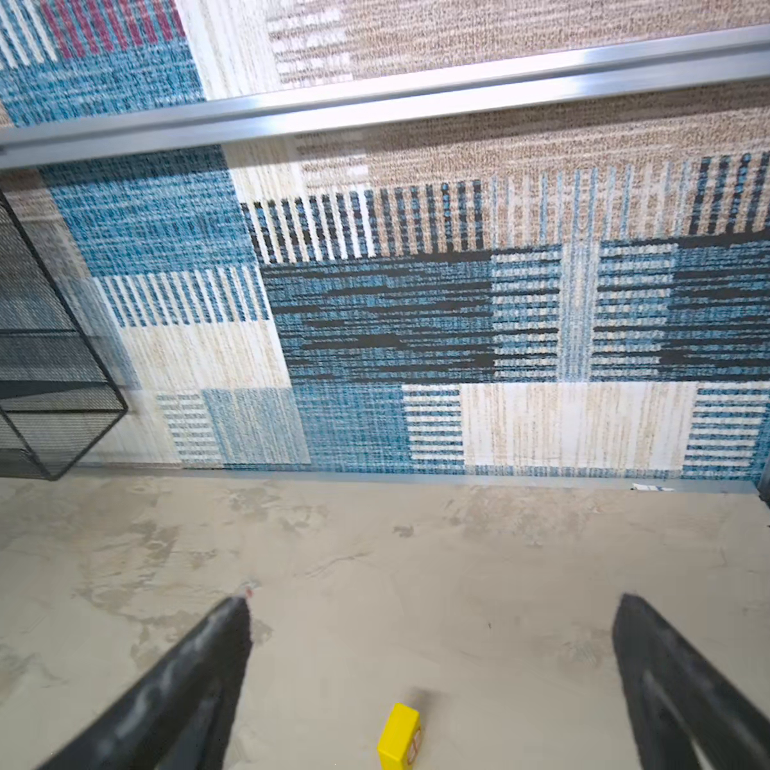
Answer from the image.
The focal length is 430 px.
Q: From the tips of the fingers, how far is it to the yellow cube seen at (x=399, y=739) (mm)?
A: 258 millimeters away.
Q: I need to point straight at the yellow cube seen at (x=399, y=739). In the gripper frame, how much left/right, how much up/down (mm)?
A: Go 20 millimeters to the left and 240 millimeters down.
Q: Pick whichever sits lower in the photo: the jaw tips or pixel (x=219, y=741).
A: In the photo, pixel (x=219, y=741) appears lower than the jaw tips.
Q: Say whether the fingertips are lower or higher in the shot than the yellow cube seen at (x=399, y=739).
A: The fingertips are higher in the shot.
